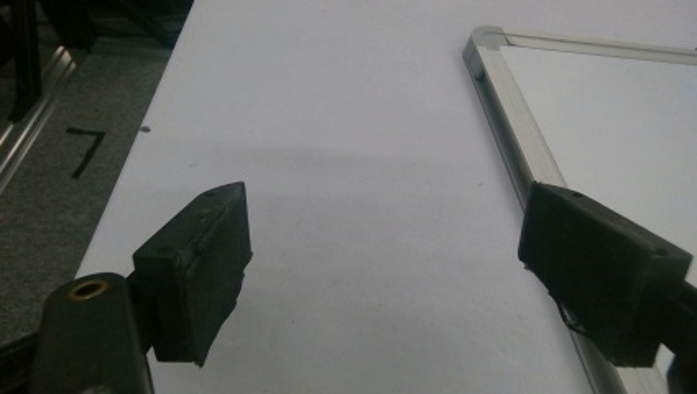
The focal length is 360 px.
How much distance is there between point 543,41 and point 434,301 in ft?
0.635

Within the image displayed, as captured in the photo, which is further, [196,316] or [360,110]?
[360,110]

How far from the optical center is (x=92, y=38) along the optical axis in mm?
1223

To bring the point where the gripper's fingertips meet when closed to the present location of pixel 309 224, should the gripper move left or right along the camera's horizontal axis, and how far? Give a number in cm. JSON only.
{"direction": "left", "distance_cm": 2.5}

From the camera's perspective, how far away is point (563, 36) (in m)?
0.232

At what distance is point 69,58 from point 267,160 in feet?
4.722

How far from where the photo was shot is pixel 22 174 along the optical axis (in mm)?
919

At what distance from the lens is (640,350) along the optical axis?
0.071m

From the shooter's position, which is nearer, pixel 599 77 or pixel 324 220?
pixel 324 220

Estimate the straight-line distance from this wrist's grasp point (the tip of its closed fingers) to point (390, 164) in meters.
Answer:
0.057

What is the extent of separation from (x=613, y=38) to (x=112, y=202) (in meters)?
0.351

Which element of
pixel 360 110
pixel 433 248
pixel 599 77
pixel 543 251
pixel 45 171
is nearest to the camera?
pixel 543 251

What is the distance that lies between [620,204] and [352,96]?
13.9 cm

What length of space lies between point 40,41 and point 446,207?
1.591m

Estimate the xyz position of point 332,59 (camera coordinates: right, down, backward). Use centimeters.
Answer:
(-0.9, -8.0, -20.6)

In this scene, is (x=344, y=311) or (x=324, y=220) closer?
(x=344, y=311)

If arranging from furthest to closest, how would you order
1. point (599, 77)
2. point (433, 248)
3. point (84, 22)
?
point (84, 22) > point (599, 77) > point (433, 248)

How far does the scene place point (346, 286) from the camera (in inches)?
5.03

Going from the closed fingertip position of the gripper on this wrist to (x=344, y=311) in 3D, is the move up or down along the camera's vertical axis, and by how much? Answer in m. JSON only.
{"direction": "down", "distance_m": 0.037}

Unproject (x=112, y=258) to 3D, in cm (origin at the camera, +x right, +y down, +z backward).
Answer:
(-8.1, 2.1, -12.1)

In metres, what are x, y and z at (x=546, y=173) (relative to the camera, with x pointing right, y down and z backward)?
(0.090, -0.011, -0.162)

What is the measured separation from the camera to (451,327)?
12.5 cm

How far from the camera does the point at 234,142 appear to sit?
159 mm

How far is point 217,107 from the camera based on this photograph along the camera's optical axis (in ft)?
0.561

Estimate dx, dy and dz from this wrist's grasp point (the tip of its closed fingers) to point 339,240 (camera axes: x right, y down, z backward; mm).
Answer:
(-13, 15, -27)

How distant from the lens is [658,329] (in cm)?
6.8

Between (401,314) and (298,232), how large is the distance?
0.160 ft
